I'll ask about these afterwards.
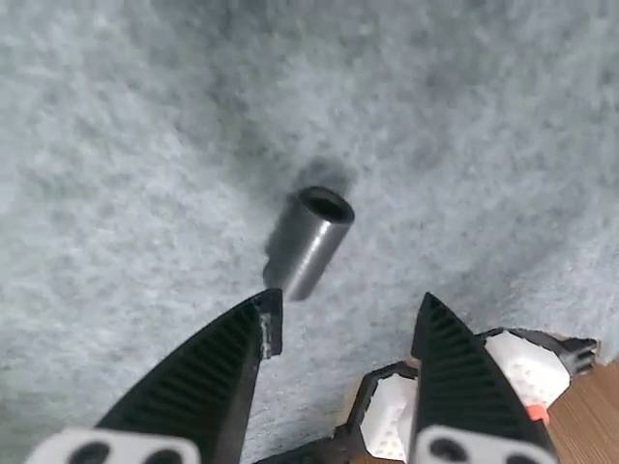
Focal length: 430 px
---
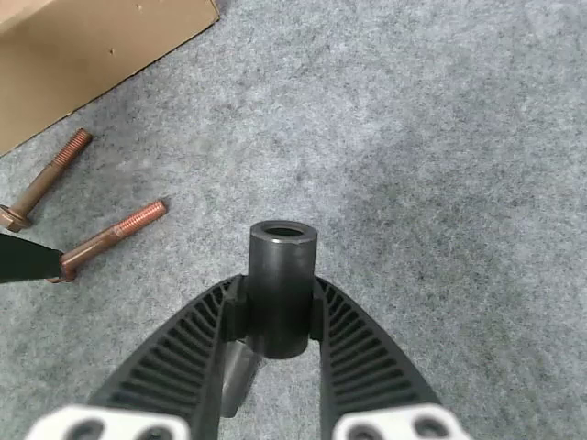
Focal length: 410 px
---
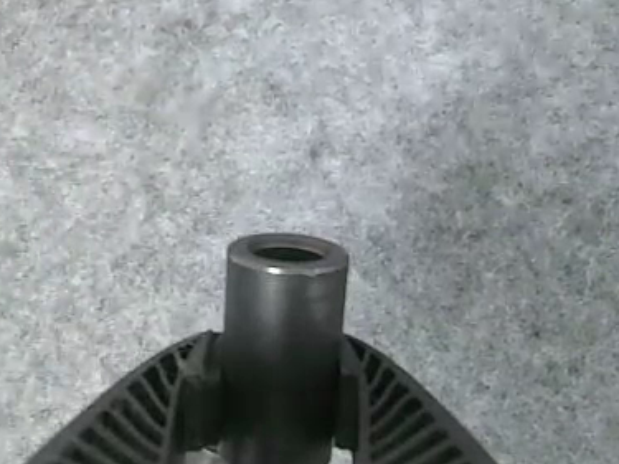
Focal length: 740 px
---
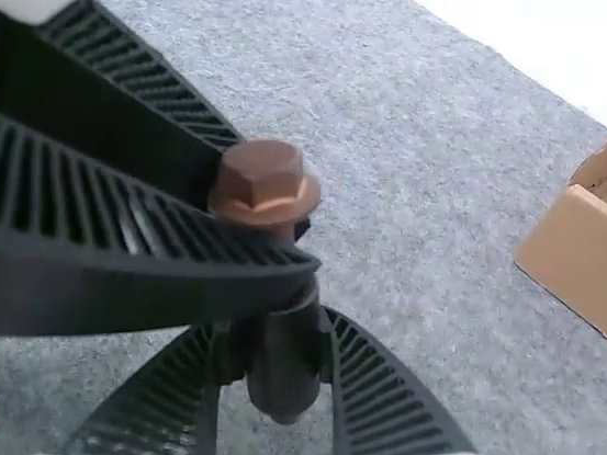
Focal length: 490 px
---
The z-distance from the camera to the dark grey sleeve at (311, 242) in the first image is 12.8 cm.
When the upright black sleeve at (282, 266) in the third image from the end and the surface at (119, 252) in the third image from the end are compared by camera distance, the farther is the surface at (119, 252) in the third image from the end.
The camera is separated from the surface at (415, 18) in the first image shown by 10.8 cm.
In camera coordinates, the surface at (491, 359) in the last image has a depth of 26.5 cm.
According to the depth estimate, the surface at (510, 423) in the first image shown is 8.0 cm from the camera.
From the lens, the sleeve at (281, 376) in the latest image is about 12.0 cm away.
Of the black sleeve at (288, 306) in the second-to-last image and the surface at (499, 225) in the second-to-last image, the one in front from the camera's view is the black sleeve at (288, 306) in the second-to-last image.
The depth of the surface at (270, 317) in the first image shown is 11.6 cm.
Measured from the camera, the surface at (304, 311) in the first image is 17.1 cm away.
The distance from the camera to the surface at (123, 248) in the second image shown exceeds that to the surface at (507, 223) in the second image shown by 3.9 cm.
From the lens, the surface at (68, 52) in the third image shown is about 25.7 cm away.
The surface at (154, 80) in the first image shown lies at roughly 10.5 cm from the camera.
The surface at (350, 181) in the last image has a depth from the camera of 34.3 cm.
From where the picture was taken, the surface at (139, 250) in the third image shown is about 23.1 cm away.
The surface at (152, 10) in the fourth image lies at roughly 45.3 cm from the camera.
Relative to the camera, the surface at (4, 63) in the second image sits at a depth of 22.5 cm.
